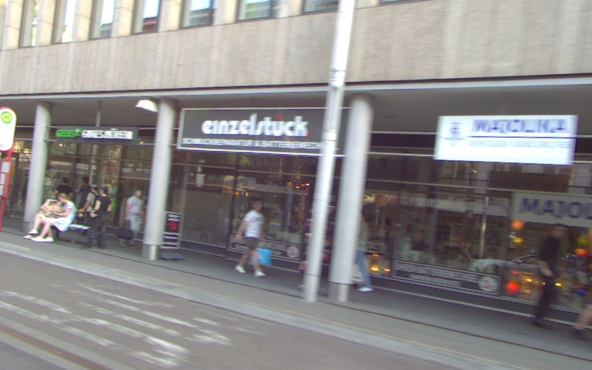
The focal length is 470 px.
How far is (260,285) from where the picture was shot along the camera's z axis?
9.71 meters

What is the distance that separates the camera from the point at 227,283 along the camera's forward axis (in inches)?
367

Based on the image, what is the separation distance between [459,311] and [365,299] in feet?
6.39

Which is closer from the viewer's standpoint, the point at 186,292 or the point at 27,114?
the point at 186,292

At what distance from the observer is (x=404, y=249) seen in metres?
11.9

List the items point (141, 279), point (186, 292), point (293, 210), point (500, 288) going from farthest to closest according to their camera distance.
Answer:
point (293, 210), point (500, 288), point (141, 279), point (186, 292)

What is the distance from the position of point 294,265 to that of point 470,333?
251 inches

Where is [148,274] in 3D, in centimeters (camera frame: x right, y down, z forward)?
(-277, 163, 883)

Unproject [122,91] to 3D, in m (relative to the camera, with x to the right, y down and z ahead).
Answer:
(-4.35, -2.24, 12.08)

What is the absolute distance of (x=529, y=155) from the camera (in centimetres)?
771

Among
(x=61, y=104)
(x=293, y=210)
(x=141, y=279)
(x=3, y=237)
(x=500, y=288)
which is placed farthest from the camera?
(x=293, y=210)

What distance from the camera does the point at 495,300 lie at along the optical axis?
34.3 feet

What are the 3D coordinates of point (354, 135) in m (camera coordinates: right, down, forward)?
(1.11, -0.88, 9.05)

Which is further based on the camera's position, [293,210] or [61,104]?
[293,210]

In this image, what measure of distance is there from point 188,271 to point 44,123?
723 centimetres

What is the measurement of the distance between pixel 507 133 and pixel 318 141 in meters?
3.46

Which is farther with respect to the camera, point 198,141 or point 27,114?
point 27,114

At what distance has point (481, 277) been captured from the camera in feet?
35.0

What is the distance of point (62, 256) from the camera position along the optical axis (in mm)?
9838

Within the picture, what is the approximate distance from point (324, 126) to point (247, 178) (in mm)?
5502

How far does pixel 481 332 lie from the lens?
755 cm

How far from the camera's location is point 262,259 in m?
11.4

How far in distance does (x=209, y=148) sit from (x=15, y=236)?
677 centimetres
